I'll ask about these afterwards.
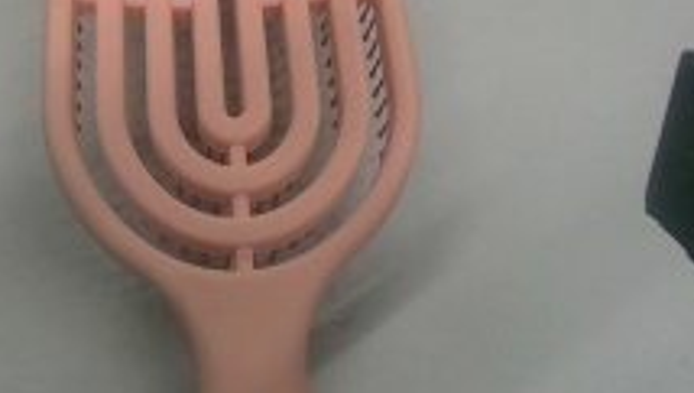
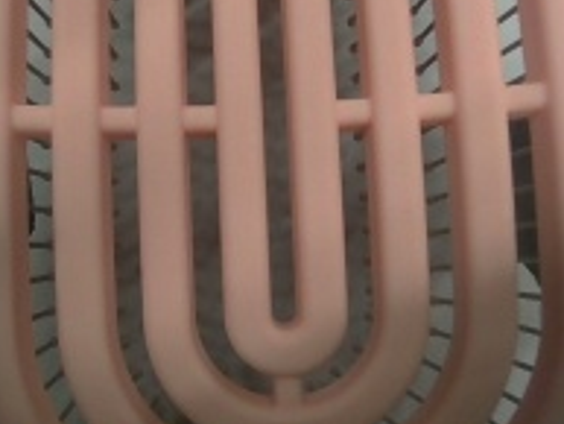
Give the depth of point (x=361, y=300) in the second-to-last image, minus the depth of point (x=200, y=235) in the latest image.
63 millimetres

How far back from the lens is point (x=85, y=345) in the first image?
About 149 millimetres

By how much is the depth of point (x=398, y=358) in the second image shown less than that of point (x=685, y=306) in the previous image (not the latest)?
101 millimetres

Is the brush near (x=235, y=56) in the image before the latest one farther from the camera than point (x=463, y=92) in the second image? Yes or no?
Yes

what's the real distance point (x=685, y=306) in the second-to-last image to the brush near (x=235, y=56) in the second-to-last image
About 118 millimetres

